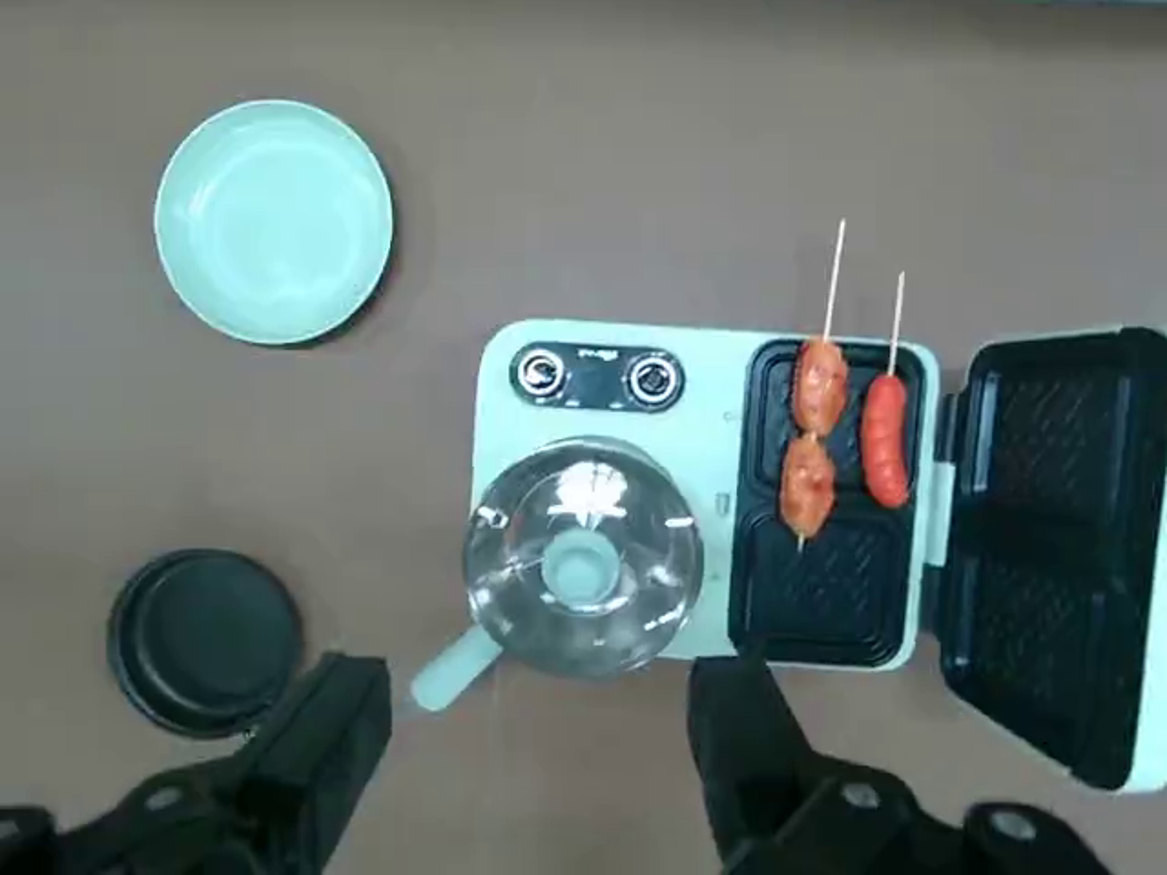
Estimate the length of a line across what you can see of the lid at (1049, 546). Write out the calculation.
Real size ≈ 25.2 cm
Edges: (1043, 751), (1056, 338)
Size in pixels = sqrt((1056 - 1043)^2 + (751 - 338)^2) = 413 px
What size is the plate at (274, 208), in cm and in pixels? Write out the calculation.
Real size ≈ 19.6 cm
Edges: (274, 101), (274, 343)
Size in pixels = 343 - 101 = 242 px
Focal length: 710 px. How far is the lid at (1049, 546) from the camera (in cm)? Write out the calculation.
Depth = focal length * real size / size in pixels = 710 * 25.2 / 413 = 43.3 cm
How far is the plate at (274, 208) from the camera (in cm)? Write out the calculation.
Depth = focal length * real size / size in pixels = 710 * 19.6 / 242 = 57.5 cm
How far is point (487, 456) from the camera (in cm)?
54.7
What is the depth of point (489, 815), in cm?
61.4
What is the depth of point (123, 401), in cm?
60.5
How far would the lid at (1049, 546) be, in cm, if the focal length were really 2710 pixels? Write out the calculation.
Depth = focal length * real size / size in pixels = 2710 * 25.2 / 413 = 165.4 cm
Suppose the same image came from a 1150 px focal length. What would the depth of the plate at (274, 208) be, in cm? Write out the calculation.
Depth = focal length * real size / size in pixels = 1150 * 19.6 / 242 = 93.1 cm
